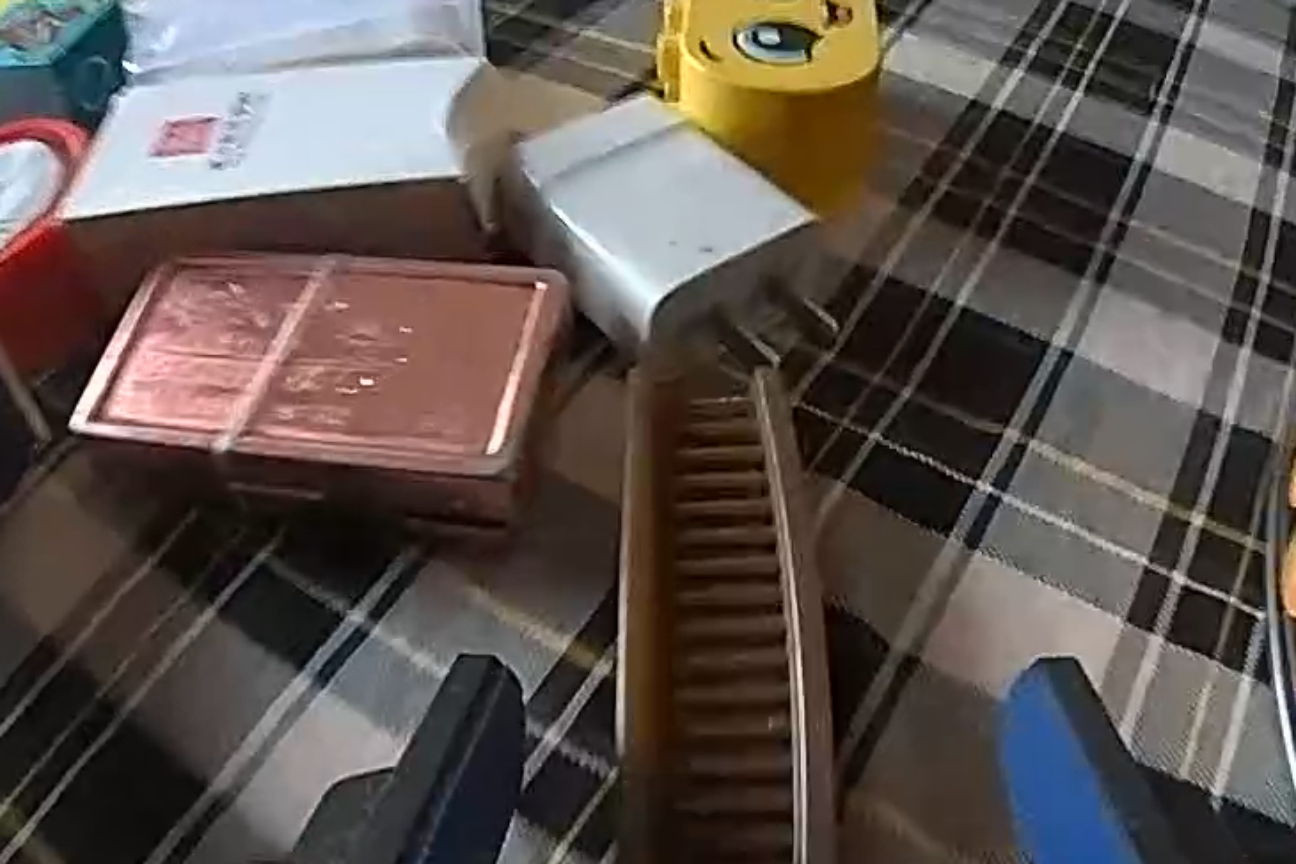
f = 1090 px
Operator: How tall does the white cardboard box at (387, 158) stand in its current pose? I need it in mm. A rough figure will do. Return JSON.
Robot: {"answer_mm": 28}
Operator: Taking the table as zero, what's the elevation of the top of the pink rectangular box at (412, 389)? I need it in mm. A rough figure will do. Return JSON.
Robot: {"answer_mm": 18}
